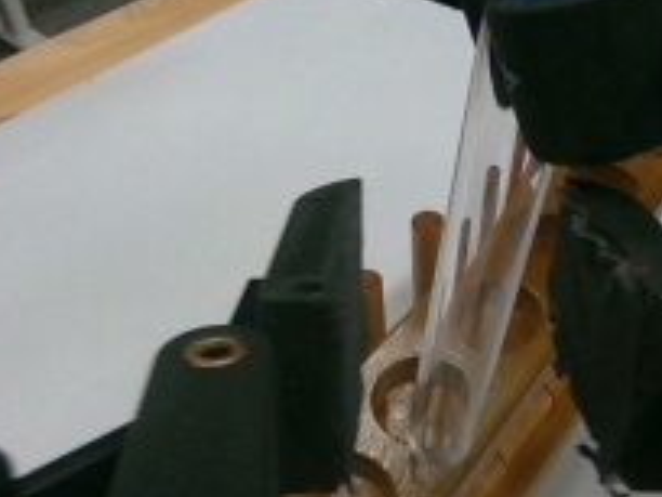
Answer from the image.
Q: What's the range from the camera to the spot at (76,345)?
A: Looks like 11.1 inches.
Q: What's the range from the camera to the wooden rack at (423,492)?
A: Looks like 5.5 inches.
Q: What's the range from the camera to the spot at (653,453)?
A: Looks like 2.9 inches.
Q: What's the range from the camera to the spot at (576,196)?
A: Looks like 3.7 inches.
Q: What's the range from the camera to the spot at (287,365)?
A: Looks like 3.1 inches.
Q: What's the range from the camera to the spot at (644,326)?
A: Looks like 2.7 inches.
